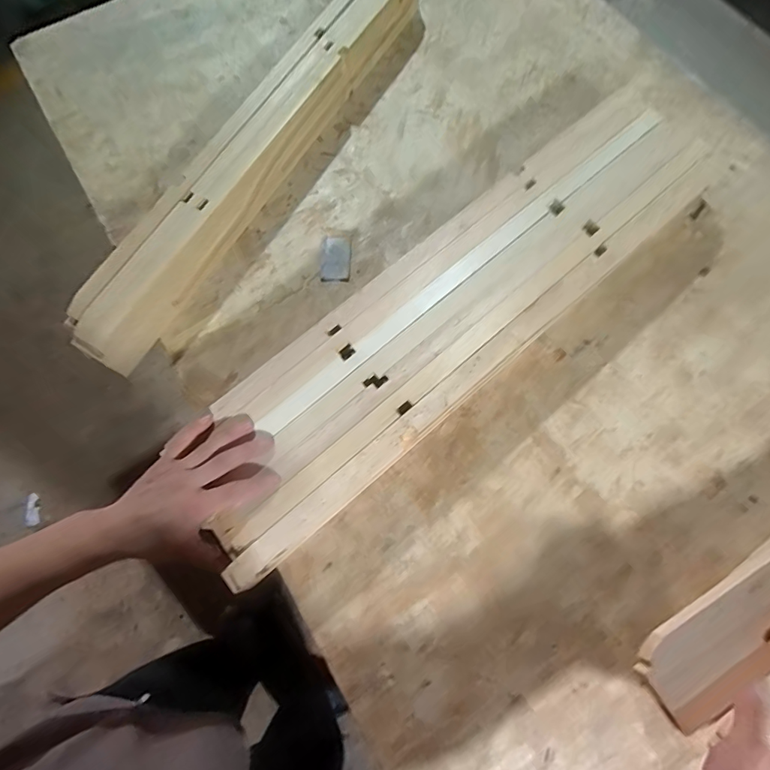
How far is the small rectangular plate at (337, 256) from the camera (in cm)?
66.9
